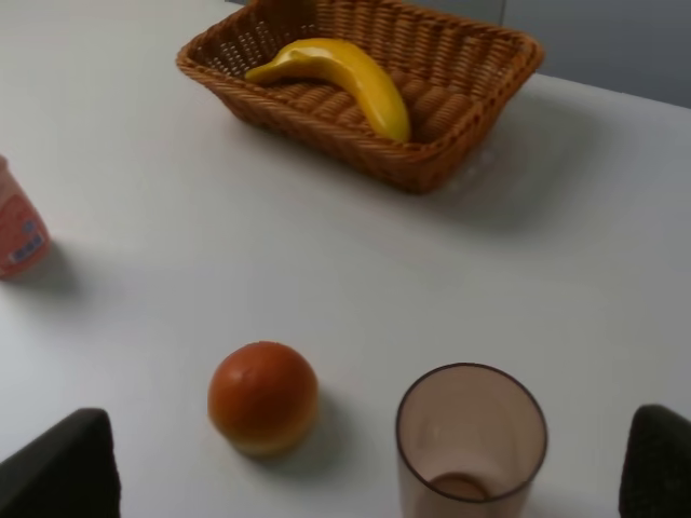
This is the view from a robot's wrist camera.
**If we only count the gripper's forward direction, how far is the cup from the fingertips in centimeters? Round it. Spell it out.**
Nineteen centimetres

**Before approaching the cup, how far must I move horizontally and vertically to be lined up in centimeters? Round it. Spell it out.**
Seven centimetres right, then fifteen centimetres down

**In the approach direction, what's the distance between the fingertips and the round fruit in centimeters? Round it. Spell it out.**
Twenty-one centimetres

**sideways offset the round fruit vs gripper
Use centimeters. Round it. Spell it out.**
Five centimetres left

